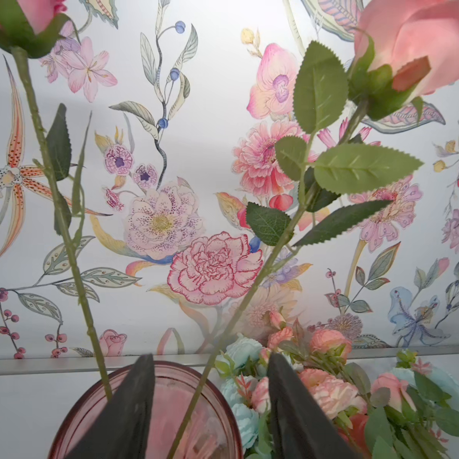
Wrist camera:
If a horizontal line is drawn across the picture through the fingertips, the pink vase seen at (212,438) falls below it.
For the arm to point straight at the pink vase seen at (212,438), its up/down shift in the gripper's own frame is 0.085 m down.
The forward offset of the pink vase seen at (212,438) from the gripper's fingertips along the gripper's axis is 0.019 m.
